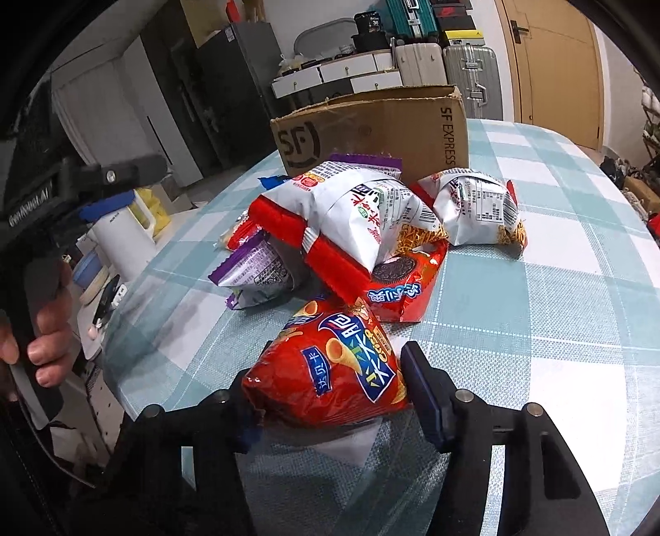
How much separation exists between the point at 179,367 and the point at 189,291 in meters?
0.10

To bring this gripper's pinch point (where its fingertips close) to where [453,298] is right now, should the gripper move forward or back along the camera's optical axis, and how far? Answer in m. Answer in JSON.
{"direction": "forward", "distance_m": 0.031}

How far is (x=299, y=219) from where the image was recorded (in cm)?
12.5

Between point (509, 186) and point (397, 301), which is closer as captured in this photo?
point (397, 301)

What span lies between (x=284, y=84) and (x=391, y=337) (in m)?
2.42

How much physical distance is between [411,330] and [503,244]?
0.375 feet

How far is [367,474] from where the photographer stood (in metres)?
0.10

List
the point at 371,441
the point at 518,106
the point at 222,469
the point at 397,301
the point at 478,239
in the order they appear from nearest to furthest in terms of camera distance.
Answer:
the point at 222,469 → the point at 371,441 → the point at 397,301 → the point at 478,239 → the point at 518,106

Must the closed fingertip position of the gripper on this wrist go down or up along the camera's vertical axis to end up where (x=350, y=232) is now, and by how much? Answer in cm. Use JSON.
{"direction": "up", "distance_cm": 5.9}

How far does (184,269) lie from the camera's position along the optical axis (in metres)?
0.30

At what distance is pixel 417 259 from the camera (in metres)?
0.15

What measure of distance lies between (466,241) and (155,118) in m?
3.73

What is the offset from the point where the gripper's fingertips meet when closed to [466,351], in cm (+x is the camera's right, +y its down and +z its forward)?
(7.2, 0.2, 0.3)

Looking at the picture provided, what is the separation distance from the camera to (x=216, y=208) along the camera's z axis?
0.42m

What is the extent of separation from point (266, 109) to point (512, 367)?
109.34 inches

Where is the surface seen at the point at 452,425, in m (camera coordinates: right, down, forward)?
(0.034, 0.043, 0.064)

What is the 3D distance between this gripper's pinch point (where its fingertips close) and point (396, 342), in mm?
39

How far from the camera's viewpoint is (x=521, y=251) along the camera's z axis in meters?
0.16

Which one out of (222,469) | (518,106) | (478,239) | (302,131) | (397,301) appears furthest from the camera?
(518,106)

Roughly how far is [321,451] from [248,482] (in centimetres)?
5.0

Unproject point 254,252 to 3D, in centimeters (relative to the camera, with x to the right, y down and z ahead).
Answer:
(-5.5, -2.1, 15.2)

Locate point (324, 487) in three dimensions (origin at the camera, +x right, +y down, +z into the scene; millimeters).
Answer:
(-9, 104, 100)

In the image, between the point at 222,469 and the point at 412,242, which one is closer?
the point at 222,469

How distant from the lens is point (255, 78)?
175.5cm

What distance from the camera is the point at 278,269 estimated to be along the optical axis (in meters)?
0.16

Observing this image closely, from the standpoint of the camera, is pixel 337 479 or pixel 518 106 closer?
pixel 337 479

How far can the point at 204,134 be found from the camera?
2288 mm
